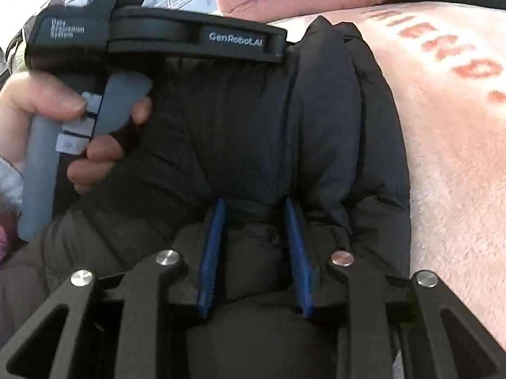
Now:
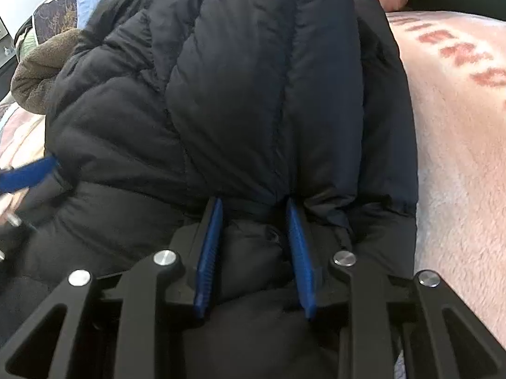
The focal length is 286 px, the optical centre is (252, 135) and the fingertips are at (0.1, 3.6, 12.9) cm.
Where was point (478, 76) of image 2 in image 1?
[460, 69]
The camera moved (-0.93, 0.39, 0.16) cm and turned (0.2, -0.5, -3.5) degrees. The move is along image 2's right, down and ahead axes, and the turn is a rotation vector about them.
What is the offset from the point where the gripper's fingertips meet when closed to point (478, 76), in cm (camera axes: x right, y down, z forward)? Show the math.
In image 1: (460, 69)
Lens distortion: too large to triangulate
Estimated depth ≈ 12.5 cm
Right of the camera ≈ 13.2 cm
Down from the camera ≈ -3.4 cm
Offset = (right, down, depth) − fingertips = (13.2, -3.4, 12.5) − (0.1, 3.6, 12.9) = (13.1, -7.0, -0.4) cm
Between the fingers? no
